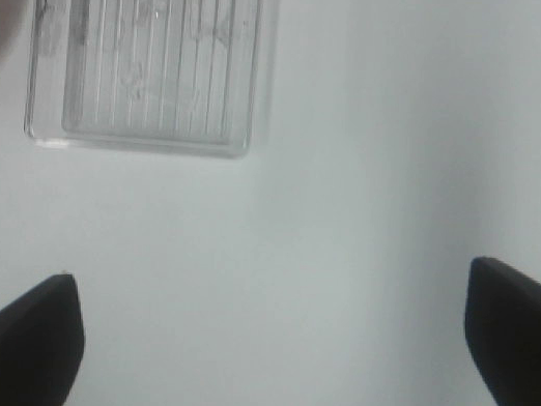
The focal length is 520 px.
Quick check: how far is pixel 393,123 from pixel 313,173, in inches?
2.7 inches

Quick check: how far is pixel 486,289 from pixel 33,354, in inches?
3.6 inches

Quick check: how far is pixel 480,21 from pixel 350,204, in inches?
6.5 inches

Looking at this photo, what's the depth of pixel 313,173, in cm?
37.6 centimeters

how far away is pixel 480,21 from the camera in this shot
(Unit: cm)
37.8 centimeters

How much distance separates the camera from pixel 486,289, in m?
0.112 meters

